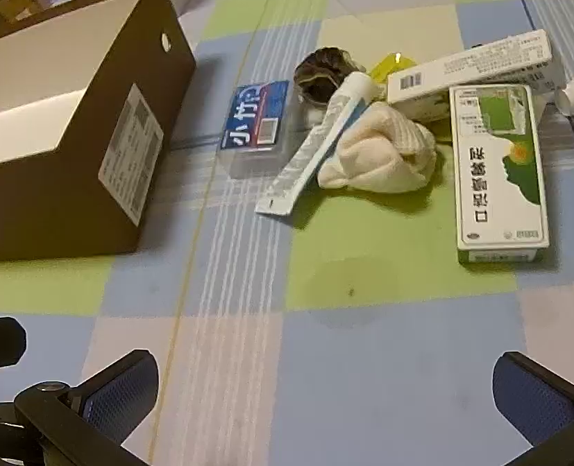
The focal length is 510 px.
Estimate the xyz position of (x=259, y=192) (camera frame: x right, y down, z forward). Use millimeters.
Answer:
(-21, -32, 405)

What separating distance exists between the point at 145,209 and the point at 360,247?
0.623ft

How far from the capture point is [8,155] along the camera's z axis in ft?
1.78

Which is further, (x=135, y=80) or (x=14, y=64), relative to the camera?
(x=14, y=64)

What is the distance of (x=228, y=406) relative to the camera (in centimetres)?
30.1

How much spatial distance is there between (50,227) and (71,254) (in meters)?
0.04

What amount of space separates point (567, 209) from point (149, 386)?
0.998 ft

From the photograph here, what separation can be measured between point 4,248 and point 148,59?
0.21 metres

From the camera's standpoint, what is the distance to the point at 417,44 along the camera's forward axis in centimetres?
46.6

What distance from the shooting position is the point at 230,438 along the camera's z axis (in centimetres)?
28.7

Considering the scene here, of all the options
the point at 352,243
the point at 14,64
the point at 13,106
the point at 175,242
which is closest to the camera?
the point at 352,243

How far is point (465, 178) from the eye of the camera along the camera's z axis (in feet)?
1.00

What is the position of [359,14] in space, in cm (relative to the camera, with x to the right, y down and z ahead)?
(7.6, -23.5, 52.2)

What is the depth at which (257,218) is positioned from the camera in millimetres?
389

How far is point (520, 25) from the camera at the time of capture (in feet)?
1.47

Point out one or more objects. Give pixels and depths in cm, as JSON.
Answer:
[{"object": "blue pack", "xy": [257, 116], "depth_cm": 41.2}, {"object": "long white carton", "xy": [472, 71], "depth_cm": 32.1}, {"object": "white tube", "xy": [318, 143], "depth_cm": 38.9}, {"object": "green-and-white carton", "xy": [499, 168], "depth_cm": 29.8}, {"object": "empty brown box", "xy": [26, 141], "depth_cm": 54.8}]

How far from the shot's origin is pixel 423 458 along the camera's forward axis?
0.25 metres

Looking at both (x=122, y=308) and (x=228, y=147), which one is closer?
(x=122, y=308)
